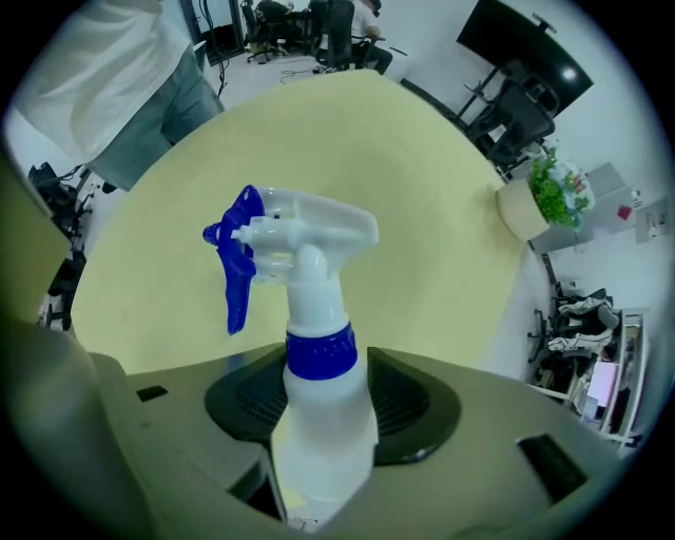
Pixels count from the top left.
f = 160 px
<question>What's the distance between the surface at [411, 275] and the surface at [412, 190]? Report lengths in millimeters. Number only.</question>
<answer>128</answer>
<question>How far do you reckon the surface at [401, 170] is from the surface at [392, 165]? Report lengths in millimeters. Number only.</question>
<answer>15</answer>
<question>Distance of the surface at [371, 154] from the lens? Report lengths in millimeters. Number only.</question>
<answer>208</answer>
